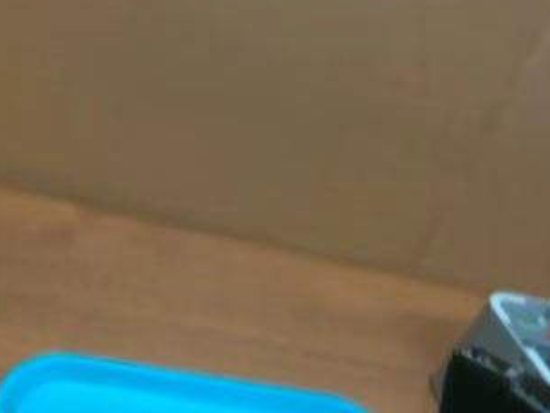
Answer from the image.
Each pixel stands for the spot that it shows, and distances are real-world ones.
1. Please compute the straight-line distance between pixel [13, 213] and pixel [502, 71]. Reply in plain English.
Straight line: 52.0cm.
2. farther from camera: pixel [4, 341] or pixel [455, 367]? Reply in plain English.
I think pixel [4, 341].
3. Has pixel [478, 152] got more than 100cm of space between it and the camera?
No
